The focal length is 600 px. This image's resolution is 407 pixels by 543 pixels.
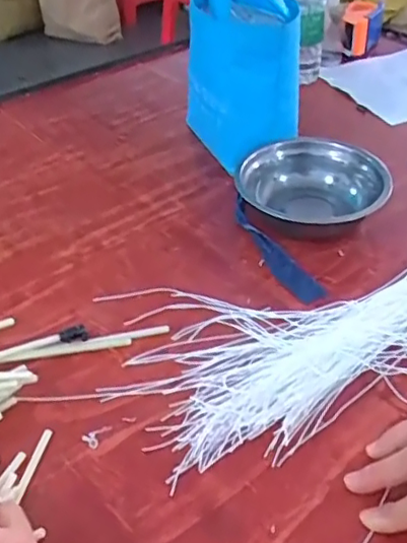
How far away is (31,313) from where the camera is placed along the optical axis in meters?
0.56

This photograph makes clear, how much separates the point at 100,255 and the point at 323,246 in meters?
0.23

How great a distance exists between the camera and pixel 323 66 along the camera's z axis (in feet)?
3.11

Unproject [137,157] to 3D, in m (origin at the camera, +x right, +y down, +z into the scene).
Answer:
(-0.085, -0.148, 0.770)

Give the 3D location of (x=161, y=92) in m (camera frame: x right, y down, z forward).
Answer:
(-0.065, -0.278, 0.917)

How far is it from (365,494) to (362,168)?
14.93 inches

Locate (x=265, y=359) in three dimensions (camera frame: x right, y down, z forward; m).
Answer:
(0.051, 0.073, 0.495)

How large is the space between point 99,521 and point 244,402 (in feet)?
0.43

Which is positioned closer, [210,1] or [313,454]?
[313,454]

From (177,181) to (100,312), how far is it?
22.3 centimetres

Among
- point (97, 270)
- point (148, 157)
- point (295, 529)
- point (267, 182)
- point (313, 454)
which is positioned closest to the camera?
point (295, 529)

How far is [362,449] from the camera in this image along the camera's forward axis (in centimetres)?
43.9

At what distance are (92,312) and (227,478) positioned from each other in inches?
8.16

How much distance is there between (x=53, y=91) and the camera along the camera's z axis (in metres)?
0.93

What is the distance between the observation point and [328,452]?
1.445 feet

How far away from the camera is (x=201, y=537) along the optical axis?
399 mm

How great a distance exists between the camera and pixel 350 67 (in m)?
0.96

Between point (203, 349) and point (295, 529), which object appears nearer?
point (295, 529)

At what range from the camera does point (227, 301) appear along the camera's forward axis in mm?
559

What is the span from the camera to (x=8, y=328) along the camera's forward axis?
1.712ft

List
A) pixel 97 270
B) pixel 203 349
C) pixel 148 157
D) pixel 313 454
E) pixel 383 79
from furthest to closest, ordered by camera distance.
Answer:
pixel 383 79 > pixel 148 157 > pixel 97 270 > pixel 203 349 > pixel 313 454

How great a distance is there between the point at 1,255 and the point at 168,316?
201mm

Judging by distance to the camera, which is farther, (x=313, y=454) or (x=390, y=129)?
(x=390, y=129)
